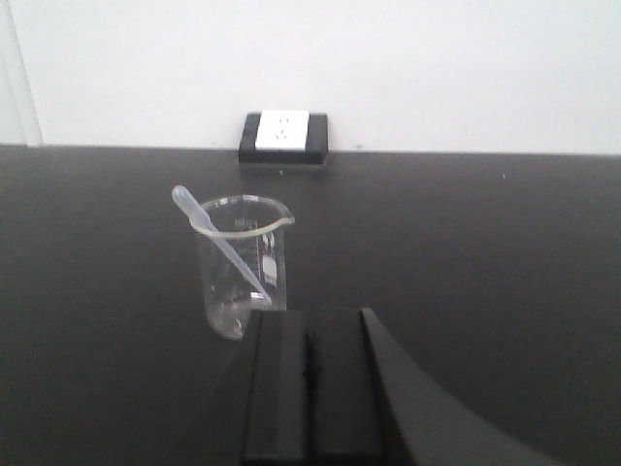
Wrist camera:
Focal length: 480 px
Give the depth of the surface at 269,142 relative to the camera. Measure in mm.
790
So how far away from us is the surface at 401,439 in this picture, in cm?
6.9
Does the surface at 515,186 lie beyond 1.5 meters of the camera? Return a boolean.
false
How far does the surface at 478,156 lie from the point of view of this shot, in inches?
31.2
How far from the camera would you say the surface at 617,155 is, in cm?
78.1
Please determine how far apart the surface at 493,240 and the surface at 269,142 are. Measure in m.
0.408
